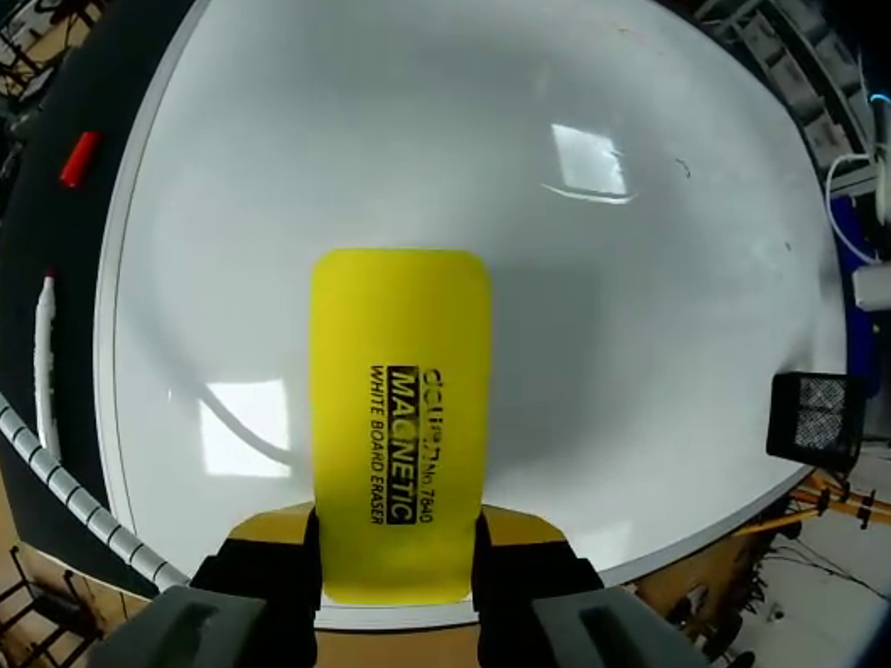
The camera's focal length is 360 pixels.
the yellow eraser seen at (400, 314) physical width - 43 millimetres
